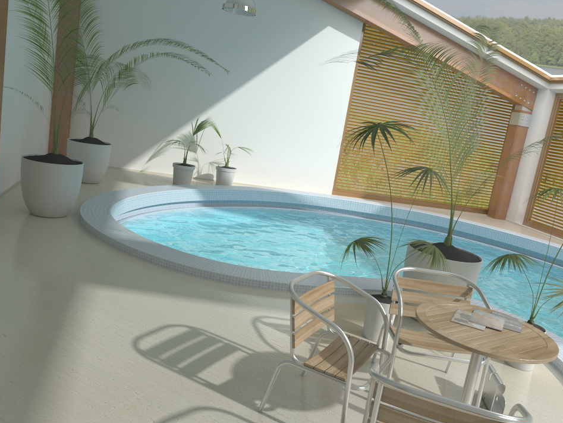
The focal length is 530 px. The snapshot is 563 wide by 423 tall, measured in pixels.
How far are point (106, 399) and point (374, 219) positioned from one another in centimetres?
868

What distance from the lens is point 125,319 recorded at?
148 inches

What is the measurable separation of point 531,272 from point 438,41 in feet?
17.2

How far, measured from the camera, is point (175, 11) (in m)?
9.98

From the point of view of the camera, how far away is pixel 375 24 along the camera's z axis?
34.8 ft

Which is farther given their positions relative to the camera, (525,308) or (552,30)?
(552,30)

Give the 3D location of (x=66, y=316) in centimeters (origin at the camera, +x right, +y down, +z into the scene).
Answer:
(-149, 72, 366)

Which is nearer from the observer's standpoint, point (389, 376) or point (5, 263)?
point (389, 376)

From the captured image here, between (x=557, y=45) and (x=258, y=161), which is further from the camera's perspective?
(x=557, y=45)

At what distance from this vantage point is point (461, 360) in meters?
3.15

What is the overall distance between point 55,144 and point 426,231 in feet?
23.8

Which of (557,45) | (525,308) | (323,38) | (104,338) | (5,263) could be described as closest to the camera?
(104,338)

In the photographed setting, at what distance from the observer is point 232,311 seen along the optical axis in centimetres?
423

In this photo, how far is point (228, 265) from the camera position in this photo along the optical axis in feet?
16.8

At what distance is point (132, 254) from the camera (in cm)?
520

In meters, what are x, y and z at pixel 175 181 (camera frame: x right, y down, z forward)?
(-1.94, -0.54, 9.67)

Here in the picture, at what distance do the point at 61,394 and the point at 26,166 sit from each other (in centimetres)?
378

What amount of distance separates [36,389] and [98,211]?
12.7 feet

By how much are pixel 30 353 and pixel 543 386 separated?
346 centimetres

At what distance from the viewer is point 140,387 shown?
2947mm

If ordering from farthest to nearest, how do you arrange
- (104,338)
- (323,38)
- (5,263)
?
(323,38), (5,263), (104,338)

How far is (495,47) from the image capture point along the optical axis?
4834 mm

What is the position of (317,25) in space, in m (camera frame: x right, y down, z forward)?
(0.72, -3.74, 10.66)
